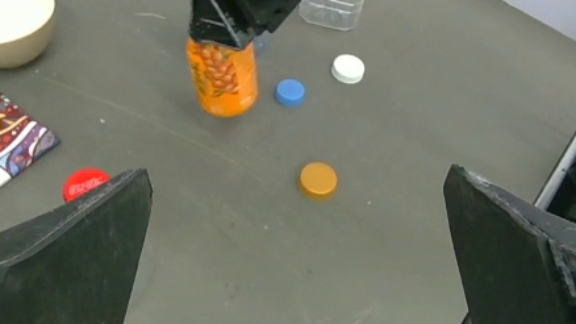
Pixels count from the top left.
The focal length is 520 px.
Which way should I jog the tool to line it up with the orange bottle, left or right? Tell me briefly. Left, no doubt.
Ignoring left-right and up-down, how far ahead of the fingers along the gripper's axis is the orange bottle in millimeters? Tell me briefly. 257 millimeters or so.
